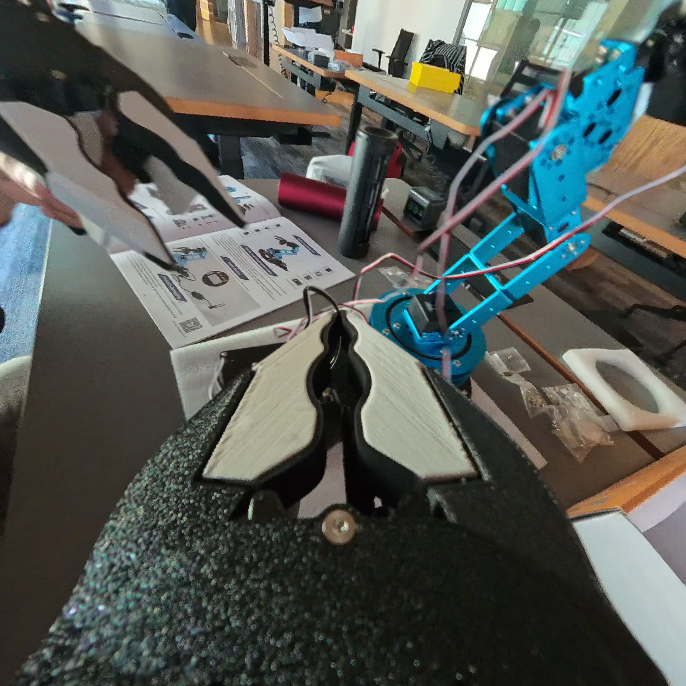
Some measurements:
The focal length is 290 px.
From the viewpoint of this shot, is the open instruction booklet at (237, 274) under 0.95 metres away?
Yes.
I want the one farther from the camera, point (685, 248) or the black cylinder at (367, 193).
Point (685, 248).
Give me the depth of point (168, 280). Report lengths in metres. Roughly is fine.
About 0.39 metres.
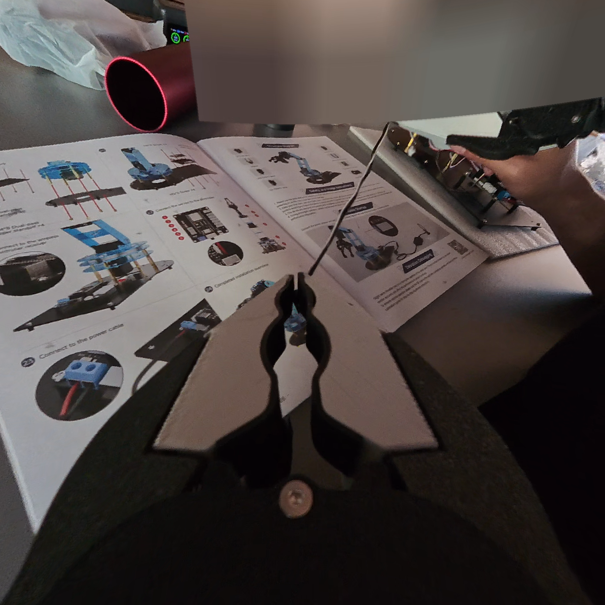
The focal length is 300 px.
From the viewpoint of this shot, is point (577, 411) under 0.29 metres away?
Yes.
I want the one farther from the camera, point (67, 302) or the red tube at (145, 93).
The red tube at (145, 93).
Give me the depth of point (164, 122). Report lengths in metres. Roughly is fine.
About 0.30 metres.
